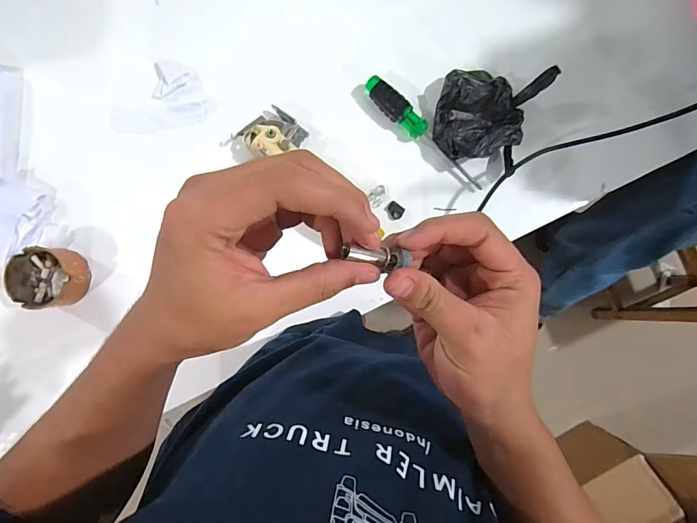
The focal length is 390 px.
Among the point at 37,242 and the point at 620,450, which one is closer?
the point at 37,242

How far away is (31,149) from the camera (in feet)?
1.875

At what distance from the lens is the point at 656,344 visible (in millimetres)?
1400

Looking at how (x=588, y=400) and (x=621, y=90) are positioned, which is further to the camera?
(x=588, y=400)

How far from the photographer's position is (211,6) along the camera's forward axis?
0.586 meters

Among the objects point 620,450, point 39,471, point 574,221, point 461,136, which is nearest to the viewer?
point 39,471

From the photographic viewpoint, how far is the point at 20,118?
0.568 metres

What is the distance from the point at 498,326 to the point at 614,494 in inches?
52.10

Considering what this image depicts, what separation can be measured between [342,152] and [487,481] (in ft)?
1.472

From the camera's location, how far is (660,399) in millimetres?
1432

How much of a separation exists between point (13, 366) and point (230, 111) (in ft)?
1.591

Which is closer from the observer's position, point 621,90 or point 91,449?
point 91,449

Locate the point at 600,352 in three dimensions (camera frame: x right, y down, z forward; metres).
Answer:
(0.902, 0.324, 1.408)

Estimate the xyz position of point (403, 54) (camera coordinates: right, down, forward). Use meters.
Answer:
(0.084, -0.316, 0.600)

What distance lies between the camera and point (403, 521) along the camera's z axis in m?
0.237

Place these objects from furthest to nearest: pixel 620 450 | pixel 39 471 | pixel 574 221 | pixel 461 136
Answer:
pixel 620 450, pixel 574 221, pixel 461 136, pixel 39 471

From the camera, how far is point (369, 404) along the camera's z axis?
1.057 ft

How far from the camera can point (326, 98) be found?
0.588 m

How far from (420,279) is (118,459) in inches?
10.33

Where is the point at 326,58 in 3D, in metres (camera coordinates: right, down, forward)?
(-0.033, -0.307, 0.594)

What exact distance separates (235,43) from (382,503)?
614mm

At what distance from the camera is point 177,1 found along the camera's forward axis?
577 mm

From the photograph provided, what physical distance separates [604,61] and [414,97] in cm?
29.2
